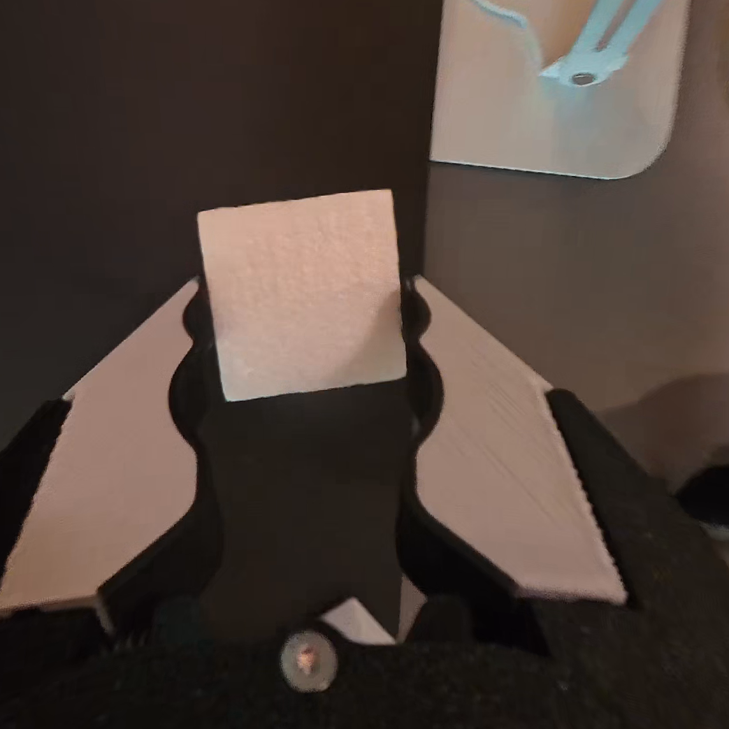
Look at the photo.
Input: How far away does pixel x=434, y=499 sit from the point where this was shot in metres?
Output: around 0.076 m
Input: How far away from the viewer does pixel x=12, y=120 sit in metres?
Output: around 0.209 m
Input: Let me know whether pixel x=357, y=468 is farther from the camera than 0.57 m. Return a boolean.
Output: false
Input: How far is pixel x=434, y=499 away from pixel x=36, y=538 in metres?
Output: around 0.054 m
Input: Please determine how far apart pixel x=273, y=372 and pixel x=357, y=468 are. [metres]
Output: around 0.142 m
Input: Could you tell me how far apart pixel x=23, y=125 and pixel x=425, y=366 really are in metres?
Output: around 0.224 m
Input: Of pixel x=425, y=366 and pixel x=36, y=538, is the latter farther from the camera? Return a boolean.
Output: false
